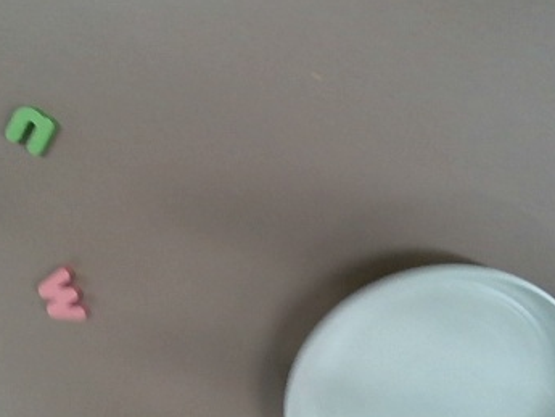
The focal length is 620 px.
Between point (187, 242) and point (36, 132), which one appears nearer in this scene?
point (36, 132)

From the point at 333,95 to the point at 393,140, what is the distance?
0.04 metres

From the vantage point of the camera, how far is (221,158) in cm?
37.7

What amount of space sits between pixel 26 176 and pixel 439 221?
10.04 inches

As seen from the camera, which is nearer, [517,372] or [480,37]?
[480,37]

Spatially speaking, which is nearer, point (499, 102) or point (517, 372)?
point (499, 102)

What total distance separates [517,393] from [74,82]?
1.134 feet

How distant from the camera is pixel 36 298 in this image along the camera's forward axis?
393 millimetres

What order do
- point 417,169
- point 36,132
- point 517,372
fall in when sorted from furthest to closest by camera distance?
point 517,372, point 417,169, point 36,132

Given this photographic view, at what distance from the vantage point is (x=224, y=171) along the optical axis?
0.38 meters

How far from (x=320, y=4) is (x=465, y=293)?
195 millimetres

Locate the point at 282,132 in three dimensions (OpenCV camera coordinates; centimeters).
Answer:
(0.2, -4.4, 37.5)

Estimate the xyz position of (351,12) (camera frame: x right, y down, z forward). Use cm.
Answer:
(4.0, -10.7, 36.0)

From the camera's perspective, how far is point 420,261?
0.40 metres

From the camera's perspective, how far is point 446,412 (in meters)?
0.42

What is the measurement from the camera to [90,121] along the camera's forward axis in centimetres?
36.7

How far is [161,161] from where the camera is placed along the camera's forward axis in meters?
0.38

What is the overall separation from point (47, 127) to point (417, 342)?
0.874ft

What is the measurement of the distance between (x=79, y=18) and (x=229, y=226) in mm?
148

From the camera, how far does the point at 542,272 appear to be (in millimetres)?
406

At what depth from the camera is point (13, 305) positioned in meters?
0.39

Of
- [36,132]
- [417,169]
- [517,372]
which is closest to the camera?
[36,132]

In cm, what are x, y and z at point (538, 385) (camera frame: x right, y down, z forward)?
(17.1, 11.7, 41.9)
